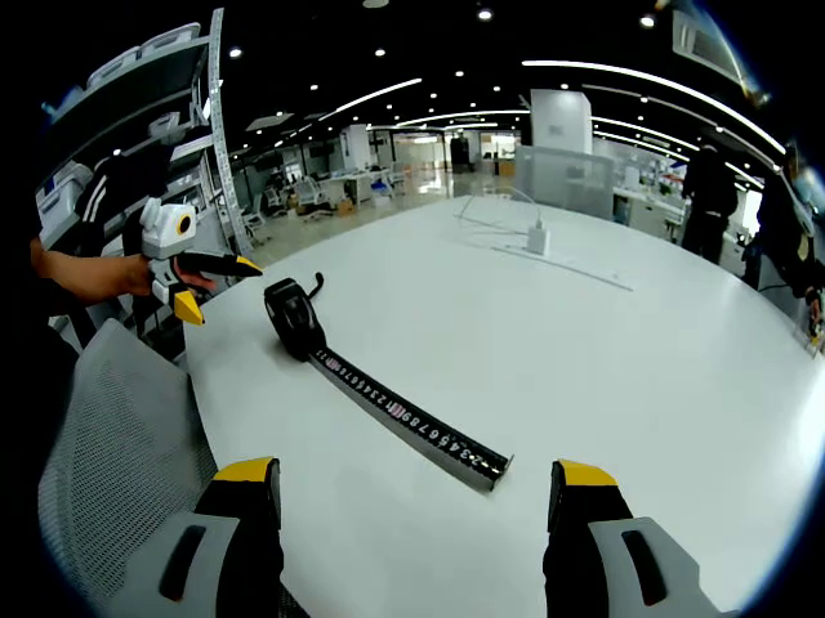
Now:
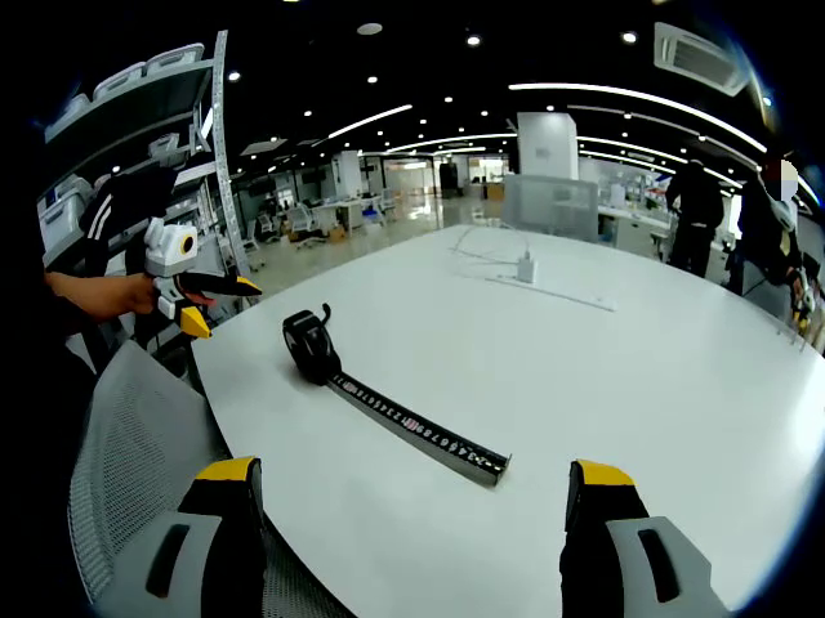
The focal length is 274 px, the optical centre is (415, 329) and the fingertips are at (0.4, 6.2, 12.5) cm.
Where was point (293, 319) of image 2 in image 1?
[273, 288]
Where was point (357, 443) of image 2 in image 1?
[343, 429]
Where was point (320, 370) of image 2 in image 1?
[302, 344]
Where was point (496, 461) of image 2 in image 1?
[494, 461]
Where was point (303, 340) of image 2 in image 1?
[282, 311]
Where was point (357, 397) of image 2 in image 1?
[340, 375]
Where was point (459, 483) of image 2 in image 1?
[449, 485]
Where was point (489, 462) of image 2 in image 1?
[485, 463]
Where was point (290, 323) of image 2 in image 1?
[270, 293]
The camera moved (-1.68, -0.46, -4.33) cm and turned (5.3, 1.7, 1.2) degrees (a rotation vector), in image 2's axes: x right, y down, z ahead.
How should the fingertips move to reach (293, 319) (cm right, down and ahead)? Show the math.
Same point in image 1: (273, 288)
Lens distortion: too large to triangulate
Estimated depth ≈ 32.4 cm
Right of the camera ≈ -15.5 cm
Down from the camera ≈ -1.2 cm
From the fingertips = (right, down, depth) − fingertips = (-15.5, -1.2, 32.4) − (0.4, 6.2, 12.5) = (-15.9, -7.4, 19.9) cm
Between the fingers? no
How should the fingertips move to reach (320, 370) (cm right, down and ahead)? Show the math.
Same point in image 1: (302, 344)
Lens distortion: too large to triangulate
Estimated depth ≈ 32.8 cm
Right of the camera ≈ -12.0 cm
Down from the camera ≈ 5.2 cm
From the fingertips = (right, down, depth) − fingertips = (-12.0, 5.2, 32.8) − (0.4, 6.2, 12.5) = (-12.4, -1.0, 20.3) cm
Between the fingers? no
